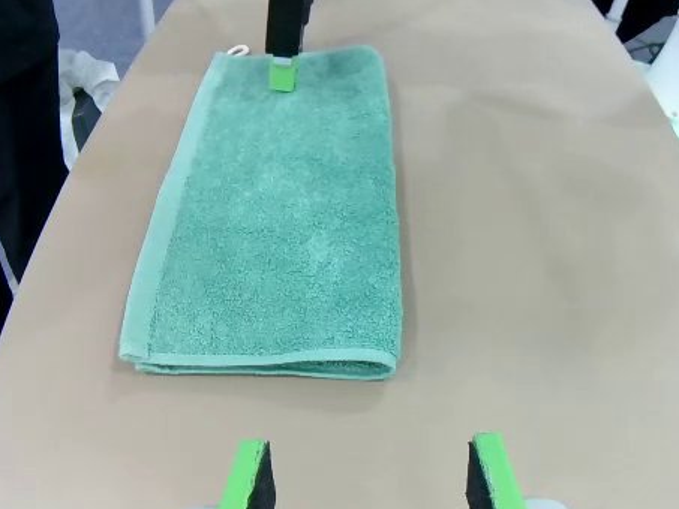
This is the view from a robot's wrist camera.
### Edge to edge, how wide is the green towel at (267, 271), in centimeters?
17.9

